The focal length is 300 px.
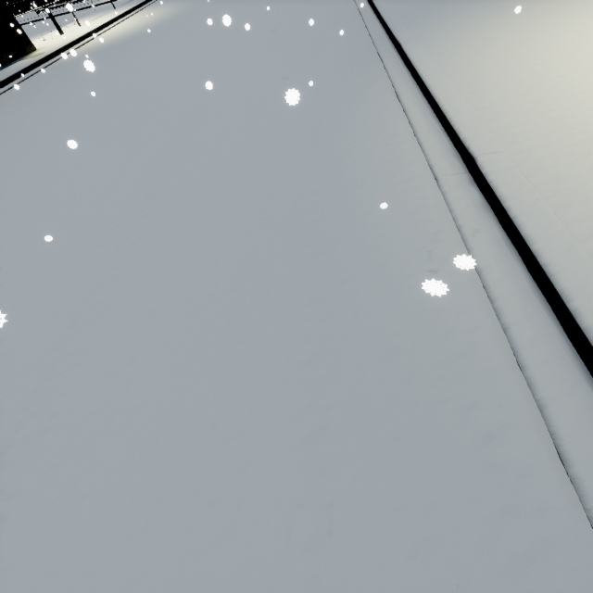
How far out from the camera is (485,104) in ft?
14.4

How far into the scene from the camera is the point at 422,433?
2182 mm

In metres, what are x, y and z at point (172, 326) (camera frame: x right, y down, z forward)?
(-1.33, 0.32, 3.18)

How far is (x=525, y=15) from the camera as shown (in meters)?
6.46

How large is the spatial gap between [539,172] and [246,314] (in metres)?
3.57

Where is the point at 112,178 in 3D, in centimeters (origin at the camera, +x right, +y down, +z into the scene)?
(-351, -225, 565)

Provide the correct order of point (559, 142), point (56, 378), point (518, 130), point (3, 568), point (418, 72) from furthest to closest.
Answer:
point (418, 72) > point (518, 130) > point (559, 142) > point (56, 378) > point (3, 568)

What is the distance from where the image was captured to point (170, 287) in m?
3.55

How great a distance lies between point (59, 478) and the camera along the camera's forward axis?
2.42 metres

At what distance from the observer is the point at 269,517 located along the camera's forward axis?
2.02 metres

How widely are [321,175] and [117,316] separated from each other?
11.0 ft

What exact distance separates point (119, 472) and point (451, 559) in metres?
2.42

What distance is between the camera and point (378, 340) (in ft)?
8.77

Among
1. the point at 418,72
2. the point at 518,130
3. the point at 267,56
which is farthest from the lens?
the point at 267,56

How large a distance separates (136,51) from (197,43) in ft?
10.7

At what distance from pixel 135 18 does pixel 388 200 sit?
26.1 m

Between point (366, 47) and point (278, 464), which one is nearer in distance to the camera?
point (278, 464)

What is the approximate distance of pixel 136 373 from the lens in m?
2.89

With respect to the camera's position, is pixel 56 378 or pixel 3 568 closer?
pixel 3 568

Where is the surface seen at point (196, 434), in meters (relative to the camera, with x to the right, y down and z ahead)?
(-0.82, 1.14, 2.45)

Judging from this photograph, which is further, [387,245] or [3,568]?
[387,245]

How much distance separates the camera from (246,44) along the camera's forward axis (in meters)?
10.3

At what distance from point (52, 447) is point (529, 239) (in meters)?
4.67
